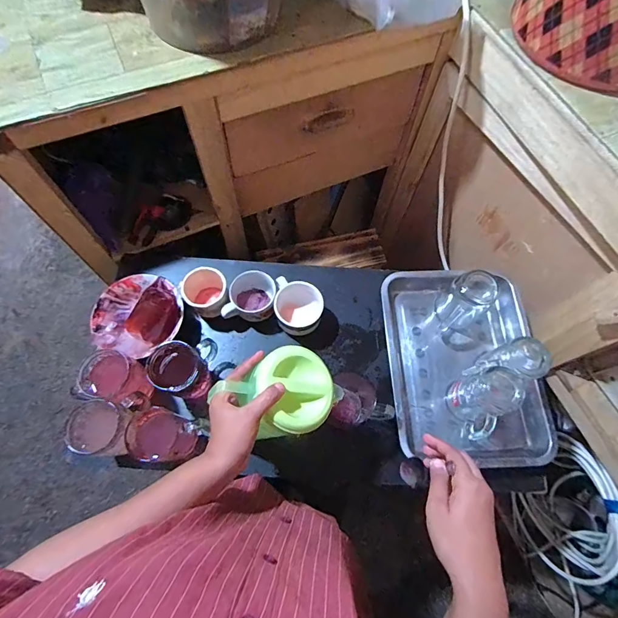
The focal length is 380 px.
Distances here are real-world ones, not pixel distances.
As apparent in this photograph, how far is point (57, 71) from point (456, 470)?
0.75 meters

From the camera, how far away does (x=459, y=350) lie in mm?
712

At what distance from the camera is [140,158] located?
2.715 ft

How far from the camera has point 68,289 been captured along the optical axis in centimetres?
158.6

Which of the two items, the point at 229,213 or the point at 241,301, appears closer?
the point at 241,301

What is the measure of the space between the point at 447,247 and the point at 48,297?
63.14 inches

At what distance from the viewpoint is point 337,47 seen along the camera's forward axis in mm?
610

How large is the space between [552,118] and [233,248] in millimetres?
672

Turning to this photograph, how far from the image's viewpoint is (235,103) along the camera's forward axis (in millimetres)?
625

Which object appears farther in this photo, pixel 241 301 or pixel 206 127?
pixel 241 301

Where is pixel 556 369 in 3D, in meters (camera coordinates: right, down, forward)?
(0.486, 0.119, 0.744)

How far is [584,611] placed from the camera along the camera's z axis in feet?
3.46

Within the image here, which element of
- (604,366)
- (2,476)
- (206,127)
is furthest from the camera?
(2,476)

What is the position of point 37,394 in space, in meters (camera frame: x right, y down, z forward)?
(-1.063, 0.336, 1.481)

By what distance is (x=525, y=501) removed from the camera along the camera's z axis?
1001 millimetres

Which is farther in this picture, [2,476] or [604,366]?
[2,476]

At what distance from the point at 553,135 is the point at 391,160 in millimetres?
434

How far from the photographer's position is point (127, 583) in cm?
25.2

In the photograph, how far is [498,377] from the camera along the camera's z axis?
0.58 meters

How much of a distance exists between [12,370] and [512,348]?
5.817 ft

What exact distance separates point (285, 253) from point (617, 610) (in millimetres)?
1307

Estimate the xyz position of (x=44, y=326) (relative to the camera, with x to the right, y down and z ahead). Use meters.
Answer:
(-1.089, 0.071, 1.559)

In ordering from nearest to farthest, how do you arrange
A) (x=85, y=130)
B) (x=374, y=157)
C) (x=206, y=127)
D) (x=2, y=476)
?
(x=85, y=130) < (x=206, y=127) < (x=374, y=157) < (x=2, y=476)
